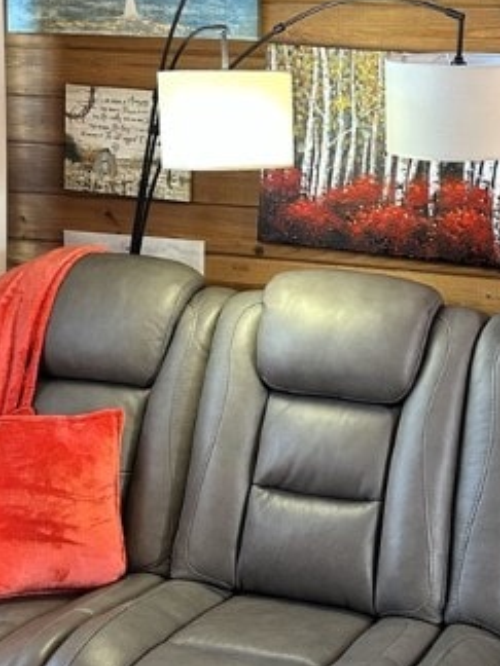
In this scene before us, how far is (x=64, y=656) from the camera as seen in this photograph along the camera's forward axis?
2183 mm

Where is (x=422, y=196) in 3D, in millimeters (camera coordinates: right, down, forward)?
(424, -336, 2761)

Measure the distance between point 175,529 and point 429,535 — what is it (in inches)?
22.9

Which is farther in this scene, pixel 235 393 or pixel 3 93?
pixel 3 93

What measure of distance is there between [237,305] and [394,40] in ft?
2.48

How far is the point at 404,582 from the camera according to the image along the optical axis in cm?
237

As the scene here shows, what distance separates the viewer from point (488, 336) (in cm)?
243

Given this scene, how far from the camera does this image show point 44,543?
2467mm

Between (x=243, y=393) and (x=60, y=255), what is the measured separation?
63cm

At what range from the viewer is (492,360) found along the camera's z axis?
2398 mm

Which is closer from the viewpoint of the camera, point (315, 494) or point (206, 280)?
point (315, 494)

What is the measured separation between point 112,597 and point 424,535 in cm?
65

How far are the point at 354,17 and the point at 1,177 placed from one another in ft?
3.44

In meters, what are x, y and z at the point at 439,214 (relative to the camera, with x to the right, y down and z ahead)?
(0.46, -0.29, 2.75)

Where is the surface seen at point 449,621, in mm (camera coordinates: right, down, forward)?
(408, 587, 2335)

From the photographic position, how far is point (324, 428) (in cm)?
248

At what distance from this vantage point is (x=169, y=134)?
2.43 meters

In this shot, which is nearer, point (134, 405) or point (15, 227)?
point (134, 405)

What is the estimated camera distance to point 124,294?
8.92 ft

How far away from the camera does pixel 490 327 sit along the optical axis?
2.45 m

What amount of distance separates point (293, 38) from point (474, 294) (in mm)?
789
